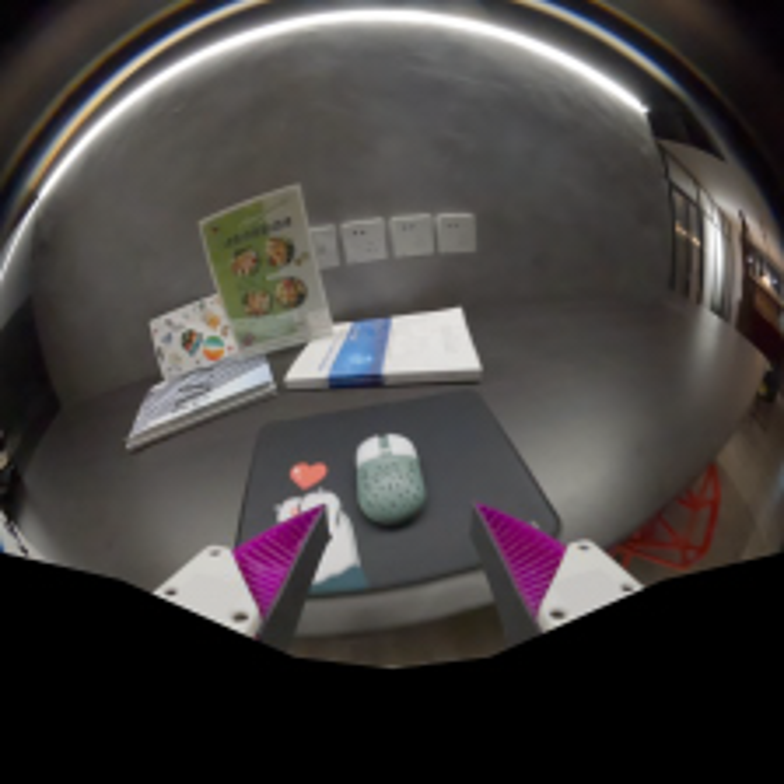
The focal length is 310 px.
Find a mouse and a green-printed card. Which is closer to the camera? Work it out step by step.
Mouse: pixel (390, 484), depth ≈ 25.5 cm
Green-printed card: pixel (264, 271), depth ≈ 51.2 cm
Depths: 25.5 < 51.2
Closer: mouse
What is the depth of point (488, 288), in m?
0.690
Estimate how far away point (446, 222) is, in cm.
58.5
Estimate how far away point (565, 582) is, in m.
0.069
